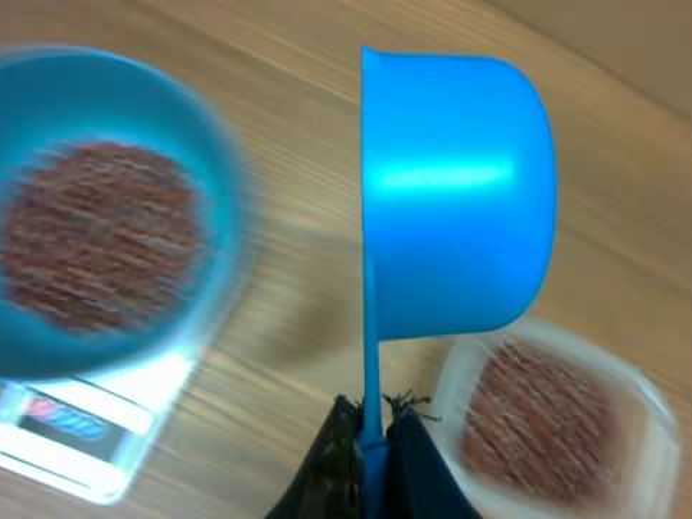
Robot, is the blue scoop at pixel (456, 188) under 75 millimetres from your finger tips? yes
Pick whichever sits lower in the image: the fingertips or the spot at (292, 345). the fingertips
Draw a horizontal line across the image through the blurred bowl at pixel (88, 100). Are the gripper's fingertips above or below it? below
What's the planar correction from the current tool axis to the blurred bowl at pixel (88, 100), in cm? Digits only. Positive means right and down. -17.1, -4.3
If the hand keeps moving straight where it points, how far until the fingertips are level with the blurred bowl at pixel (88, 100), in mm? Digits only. 204
